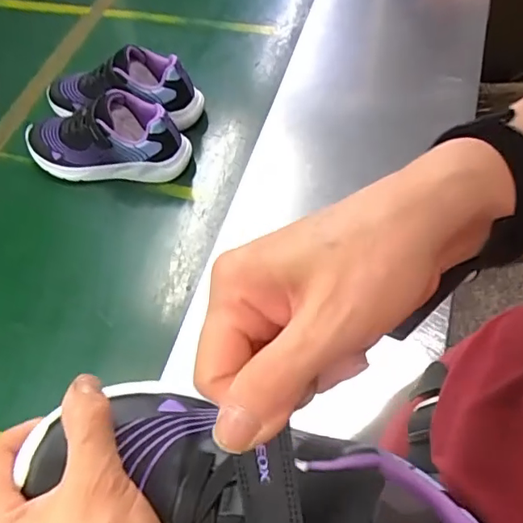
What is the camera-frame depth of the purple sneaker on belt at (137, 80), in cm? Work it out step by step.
Edge pixels: (48, 87), (204, 106)
Actual size across the view ≈ 22.1 cm
Apparent size = √((204 - 48)² + (106 - 87)²) = 157 px
Focal length ≈ 520 px
Distance from the camera = focal length × actual size / apparent size = 520 × 22.1 / 157 = 73.2 cm
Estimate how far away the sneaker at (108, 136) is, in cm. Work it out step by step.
Edge pixels: (24, 139), (191, 142)
Actual size across the view ≈ 22.0 cm
Apparent size = √((191 - 24)² + (142 - 139)²) = 167 px
Distance from the camera = focal length × actual size / apparent size = 520 × 22.0 / 167 = 68.5 cm
